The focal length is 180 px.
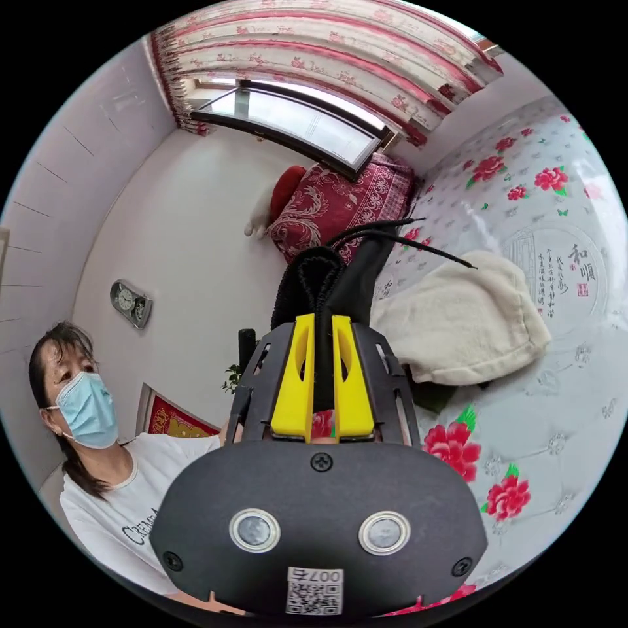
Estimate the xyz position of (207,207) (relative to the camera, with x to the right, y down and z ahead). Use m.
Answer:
(-0.740, -0.785, 0.983)

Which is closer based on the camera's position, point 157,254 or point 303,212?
point 303,212

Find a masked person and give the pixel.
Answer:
[98, 432]

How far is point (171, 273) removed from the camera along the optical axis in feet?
3.35

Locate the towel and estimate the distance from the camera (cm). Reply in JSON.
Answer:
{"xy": [464, 320], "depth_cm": 28.0}

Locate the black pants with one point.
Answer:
(320, 278)

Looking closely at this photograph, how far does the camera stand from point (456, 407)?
0.26 m

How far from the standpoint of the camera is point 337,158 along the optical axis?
0.70m

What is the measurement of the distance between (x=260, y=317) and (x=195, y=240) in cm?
70.4

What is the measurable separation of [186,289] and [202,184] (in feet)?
2.52

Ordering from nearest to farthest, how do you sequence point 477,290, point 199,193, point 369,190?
1. point 477,290
2. point 369,190
3. point 199,193

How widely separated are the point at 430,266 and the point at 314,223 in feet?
1.78

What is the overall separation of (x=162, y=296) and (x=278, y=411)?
4.792 ft

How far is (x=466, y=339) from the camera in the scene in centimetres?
25.4

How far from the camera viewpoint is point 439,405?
0.29 metres

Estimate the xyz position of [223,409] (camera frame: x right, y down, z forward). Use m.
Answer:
(-0.704, 0.669, 1.213)

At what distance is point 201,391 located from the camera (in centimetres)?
117.8

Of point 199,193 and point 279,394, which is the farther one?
point 199,193

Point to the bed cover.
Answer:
[562,405]

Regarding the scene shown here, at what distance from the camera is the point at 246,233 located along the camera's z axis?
1.01 metres

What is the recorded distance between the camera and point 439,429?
27.2 cm
